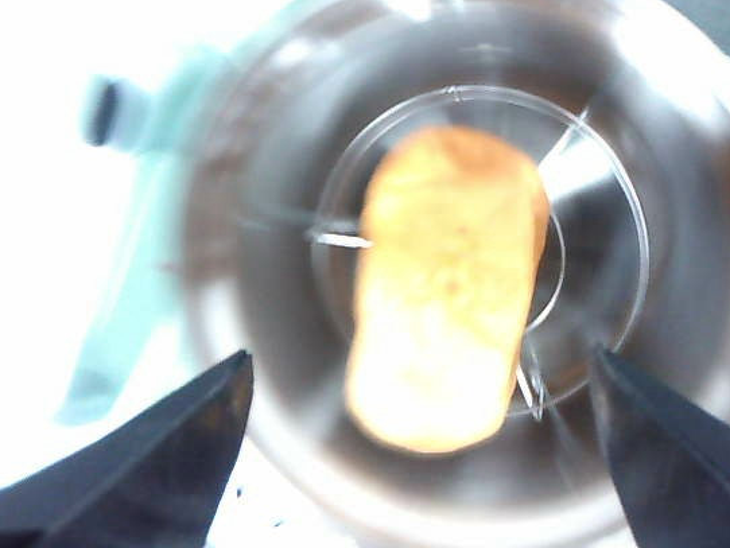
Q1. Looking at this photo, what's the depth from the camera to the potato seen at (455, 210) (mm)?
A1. Maybe 162mm.

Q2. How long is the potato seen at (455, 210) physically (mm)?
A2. Maybe 92mm.

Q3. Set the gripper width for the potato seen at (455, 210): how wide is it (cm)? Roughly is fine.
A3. My estimate is 5cm.

